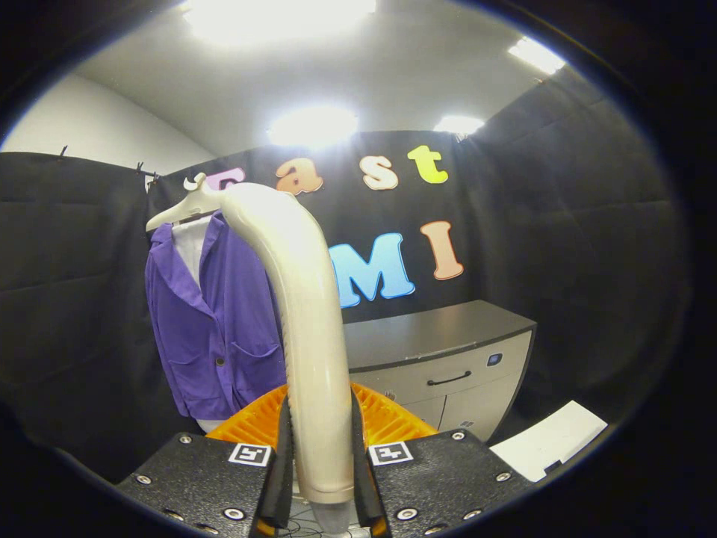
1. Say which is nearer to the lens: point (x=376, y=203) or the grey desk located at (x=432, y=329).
grey desk located at (x=432, y=329)
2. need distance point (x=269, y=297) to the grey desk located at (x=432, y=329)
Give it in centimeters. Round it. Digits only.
44
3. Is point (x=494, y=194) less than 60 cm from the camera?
No.
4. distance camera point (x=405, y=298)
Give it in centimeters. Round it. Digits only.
105
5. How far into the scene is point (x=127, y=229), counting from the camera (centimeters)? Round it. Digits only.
82
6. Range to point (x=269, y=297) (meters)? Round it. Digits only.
0.51
